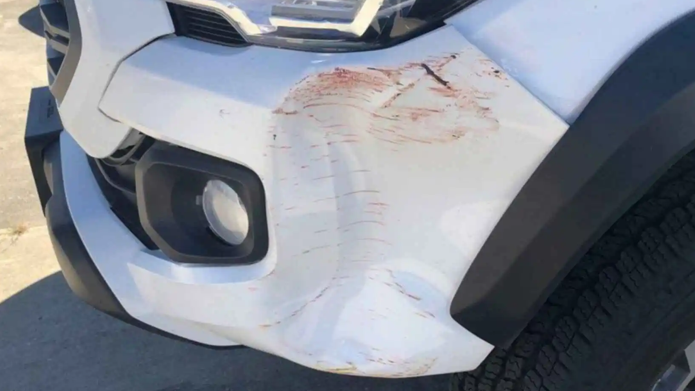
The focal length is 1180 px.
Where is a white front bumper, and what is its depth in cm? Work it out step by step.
Position in the image: (328, 195)
Edge pixels: (71, 207), (532, 170)
Size in the image = √((532 − 71)² + (207 − 170)²) = 462 px
Real size ≈ 59.1 cm
Depth = focal length × real size / size in the image = 1180 × 59.1 / 462 = 150.9 cm
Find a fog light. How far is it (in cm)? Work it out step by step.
Position in the image: (225, 212)
Edge pixels: (209, 180), (239, 243)
Size in the image = √((239 − 209)² + (243 − 180)²) = 70 px
Real size ≈ 9.7 cm
Depth = focal length × real size / size in the image = 1180 × 9.7 / 70 = 163.5 cm
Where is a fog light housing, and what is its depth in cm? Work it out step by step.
Position in the image: (201, 207)
Edge pixels: (136, 164), (267, 249)
Size in the image = √((267 − 136)² + (249 − 164)²) = 156 px
Real size ≈ 21.3 cm
Depth = focal length × real size / size in the image = 1180 × 21.3 / 156 = 161.1 cm
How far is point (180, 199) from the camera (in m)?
1.635
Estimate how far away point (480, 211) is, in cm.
150.6
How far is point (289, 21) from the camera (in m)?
1.470
